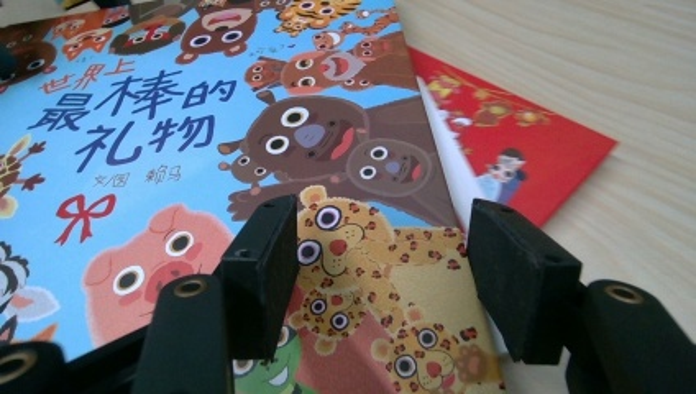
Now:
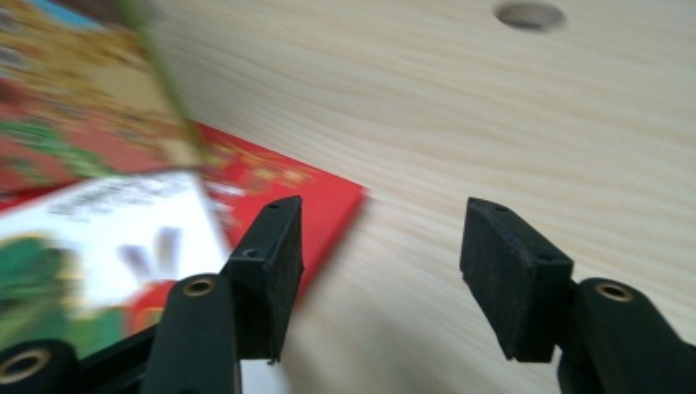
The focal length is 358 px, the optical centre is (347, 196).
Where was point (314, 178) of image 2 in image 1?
[548, 119]
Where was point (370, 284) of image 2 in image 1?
[609, 241]
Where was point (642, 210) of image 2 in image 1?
out of view
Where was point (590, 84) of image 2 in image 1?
out of view
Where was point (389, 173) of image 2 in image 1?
[632, 131]
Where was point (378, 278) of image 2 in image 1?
[619, 236]
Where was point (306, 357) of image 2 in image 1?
hidden
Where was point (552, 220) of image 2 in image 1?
out of view
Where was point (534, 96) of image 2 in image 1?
out of view
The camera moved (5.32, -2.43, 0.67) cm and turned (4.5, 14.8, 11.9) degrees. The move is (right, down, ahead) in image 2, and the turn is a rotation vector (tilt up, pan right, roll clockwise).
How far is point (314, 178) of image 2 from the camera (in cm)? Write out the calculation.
Same point in image 1: (548, 119)
Lens distortion: small
With the camera's turn undone = (548, 119) rotated by (-4.5, -14.8, -11.9) degrees = (424, 127)
Parallax in x = 424 - 314 = 110 px
Pixels from centre = 424 - 347 = 77 px
Depth = (focal length * move right - pixels from centre * move ahead) / parallax = (358 * 5.32 - 77 * 0.67) / 110 = (1904.56 - 51.59) / 110 = 1852.97 / 110 = 16.8 cm
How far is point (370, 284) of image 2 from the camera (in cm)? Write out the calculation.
Same point in image 1: (609, 241)
Lens distortion: small
With the camera's turn undone = (609, 241) rotated by (-4.5, -14.8, -11.9) degrees = (495, 222)
Parallax in x = 495 - 370 = 125 px
Pixels from centre = 495 - 347 = 148 px
Depth = (focal length * move right - pixels from centre * move ahead) / parallax = (358 * 5.32 - 148 * 0.67) / 125 = (1904.56 - 99.16) / 125 = 1805.4 / 125 = 14.4 cm
